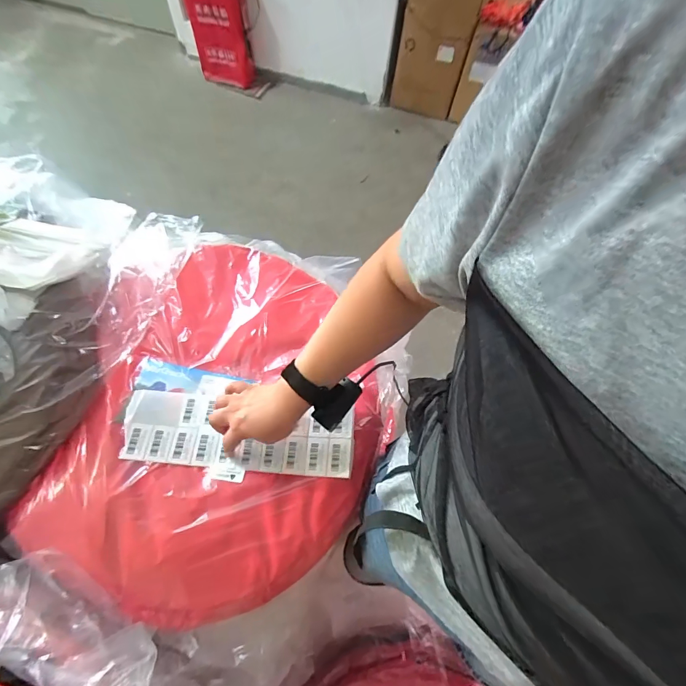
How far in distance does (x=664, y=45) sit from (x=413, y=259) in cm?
17.4

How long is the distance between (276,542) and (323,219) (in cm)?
166.6

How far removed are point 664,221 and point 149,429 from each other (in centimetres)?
55.5

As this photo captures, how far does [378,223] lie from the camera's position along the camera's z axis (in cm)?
181.3

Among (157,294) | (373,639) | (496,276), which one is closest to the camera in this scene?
(496,276)

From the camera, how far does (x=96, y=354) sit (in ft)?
1.72

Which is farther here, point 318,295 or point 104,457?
point 318,295

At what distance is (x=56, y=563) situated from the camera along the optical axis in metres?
0.43

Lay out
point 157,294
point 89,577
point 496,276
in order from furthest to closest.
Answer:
point 157,294, point 89,577, point 496,276

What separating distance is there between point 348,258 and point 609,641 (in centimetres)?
69.8

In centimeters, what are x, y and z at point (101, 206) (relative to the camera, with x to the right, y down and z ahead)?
(-53.0, -29.4, 80.6)

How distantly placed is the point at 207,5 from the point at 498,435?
2420 millimetres

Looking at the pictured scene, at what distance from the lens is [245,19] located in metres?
2.14

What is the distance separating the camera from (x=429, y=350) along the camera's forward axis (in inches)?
26.34

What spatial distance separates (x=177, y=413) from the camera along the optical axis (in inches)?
20.35

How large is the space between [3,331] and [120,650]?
1.399ft

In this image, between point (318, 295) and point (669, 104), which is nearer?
point (669, 104)

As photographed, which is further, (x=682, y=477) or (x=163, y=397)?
(x=163, y=397)

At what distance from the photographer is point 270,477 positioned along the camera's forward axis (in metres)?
0.48

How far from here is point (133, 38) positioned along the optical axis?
82.09 inches

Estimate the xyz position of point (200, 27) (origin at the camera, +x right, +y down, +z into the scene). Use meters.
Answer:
(-0.720, -1.563, 1.933)

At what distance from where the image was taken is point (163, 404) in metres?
0.52

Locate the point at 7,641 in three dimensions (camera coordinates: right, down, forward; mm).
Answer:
(-362, 322, 359)
